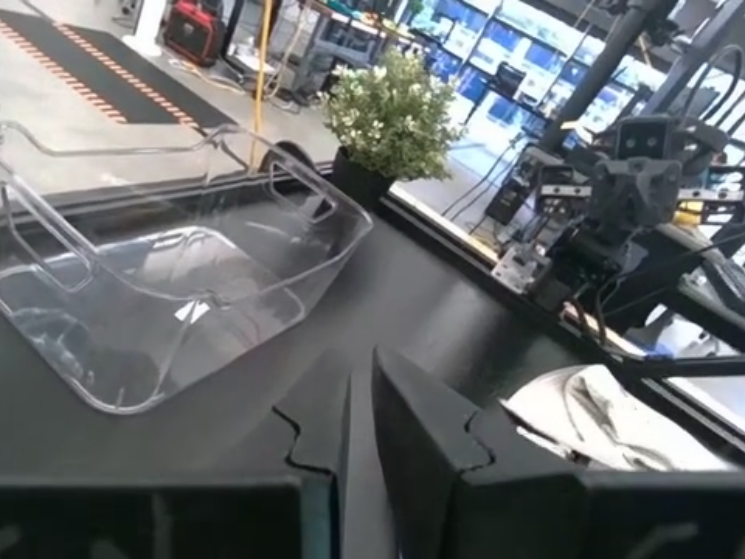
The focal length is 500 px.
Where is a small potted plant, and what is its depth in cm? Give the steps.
Position in the image: (390, 121)
Edges: (338, 138), (449, 115)
Size in pixels = √((449 - 338)² + (138 - 115)²) = 113 px
Actual size ≈ 13.3 cm
Distance = focal length × actual size / size in pixels = 500 × 13.3 / 113 = 58.8 cm
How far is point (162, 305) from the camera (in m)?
0.25
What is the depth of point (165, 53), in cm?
412.5
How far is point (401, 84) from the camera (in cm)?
57.8
